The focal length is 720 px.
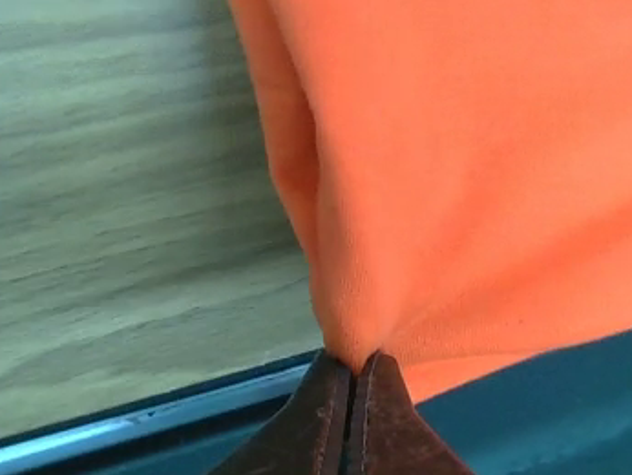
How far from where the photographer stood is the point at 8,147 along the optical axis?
14.4cm

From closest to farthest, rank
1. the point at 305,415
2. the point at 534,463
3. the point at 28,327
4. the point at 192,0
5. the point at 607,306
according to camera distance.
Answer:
1. the point at 305,415
2. the point at 192,0
3. the point at 28,327
4. the point at 607,306
5. the point at 534,463

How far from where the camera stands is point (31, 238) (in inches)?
6.09

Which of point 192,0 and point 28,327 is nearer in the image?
point 192,0

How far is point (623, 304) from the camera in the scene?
19.8 centimetres

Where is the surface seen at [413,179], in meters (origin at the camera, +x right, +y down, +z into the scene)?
(0.021, -0.012, 0.156)

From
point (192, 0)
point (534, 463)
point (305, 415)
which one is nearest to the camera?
point (305, 415)

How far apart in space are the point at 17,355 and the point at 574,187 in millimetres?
138

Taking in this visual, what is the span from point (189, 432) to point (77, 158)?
0.278 feet

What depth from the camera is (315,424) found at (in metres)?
0.101

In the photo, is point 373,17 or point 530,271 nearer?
point 373,17

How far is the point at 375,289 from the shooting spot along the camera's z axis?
5.34 inches

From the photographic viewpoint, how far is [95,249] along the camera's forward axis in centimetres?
16.0

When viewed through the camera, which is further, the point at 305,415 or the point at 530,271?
the point at 530,271

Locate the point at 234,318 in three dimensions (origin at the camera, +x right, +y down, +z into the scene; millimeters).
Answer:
(-20, 21, 181)

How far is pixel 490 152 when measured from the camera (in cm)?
16.4

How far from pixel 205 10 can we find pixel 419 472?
9.9cm

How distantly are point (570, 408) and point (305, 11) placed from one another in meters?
0.179

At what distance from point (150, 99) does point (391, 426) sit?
0.085 meters

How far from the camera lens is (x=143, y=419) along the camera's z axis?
190 millimetres

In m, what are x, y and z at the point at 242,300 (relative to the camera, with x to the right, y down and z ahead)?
(-0.018, 0.016, 0.179)

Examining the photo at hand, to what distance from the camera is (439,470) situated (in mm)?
83

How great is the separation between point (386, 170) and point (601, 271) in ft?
0.257
